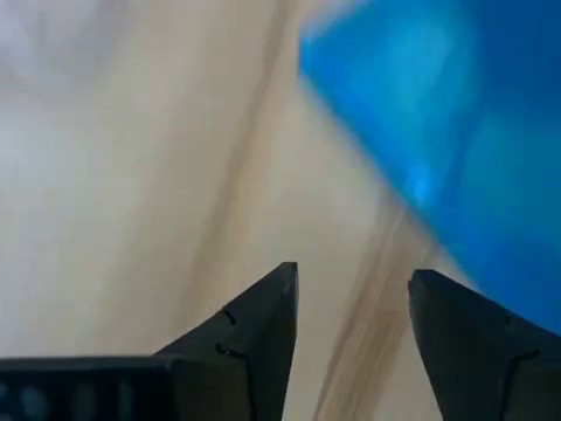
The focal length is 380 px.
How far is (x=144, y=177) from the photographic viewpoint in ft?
0.54

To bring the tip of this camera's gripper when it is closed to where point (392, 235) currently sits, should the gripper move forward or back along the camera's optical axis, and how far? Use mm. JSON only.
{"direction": "forward", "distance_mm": 48}

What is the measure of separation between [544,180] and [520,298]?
0.169 ft

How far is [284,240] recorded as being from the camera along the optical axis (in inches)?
6.22

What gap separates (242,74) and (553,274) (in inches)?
6.22

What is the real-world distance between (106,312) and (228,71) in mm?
112

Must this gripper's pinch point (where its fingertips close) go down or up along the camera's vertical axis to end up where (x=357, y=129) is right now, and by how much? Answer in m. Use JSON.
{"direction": "up", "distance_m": 0.055}

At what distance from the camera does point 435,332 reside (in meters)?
0.08

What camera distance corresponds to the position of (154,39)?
17.2cm

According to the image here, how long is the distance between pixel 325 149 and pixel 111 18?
0.361 feet

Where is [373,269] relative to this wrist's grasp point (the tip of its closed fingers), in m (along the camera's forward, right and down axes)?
(0.047, 0.017, 0.005)

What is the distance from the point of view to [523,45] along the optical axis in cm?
15.7

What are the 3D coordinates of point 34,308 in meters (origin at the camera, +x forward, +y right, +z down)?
(0.161, -0.097, 0.039)

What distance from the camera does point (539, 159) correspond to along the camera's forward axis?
152mm

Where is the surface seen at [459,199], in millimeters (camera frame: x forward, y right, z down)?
(154, 77, -5)

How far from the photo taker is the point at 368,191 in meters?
0.16

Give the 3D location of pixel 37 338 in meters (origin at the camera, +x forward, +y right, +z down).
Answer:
(0.159, -0.095, 0.051)

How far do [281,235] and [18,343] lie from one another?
0.11 m

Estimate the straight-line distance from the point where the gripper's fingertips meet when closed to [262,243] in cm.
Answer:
5.9

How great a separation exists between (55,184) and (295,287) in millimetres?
125

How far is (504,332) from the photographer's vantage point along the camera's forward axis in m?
0.06

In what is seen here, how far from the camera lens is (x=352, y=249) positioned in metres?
0.16
